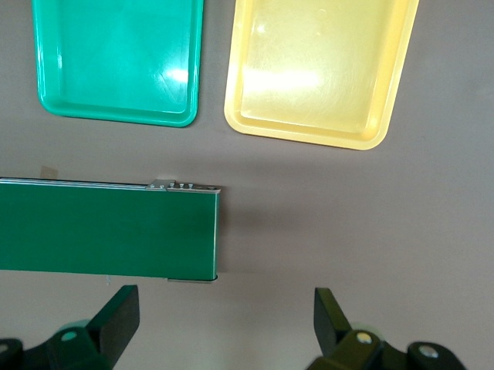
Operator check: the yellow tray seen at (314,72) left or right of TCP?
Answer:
right
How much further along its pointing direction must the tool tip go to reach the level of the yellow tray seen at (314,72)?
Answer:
13.6 inches
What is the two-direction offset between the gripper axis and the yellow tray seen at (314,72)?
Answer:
4.7 inches to the right; 8.1 inches up
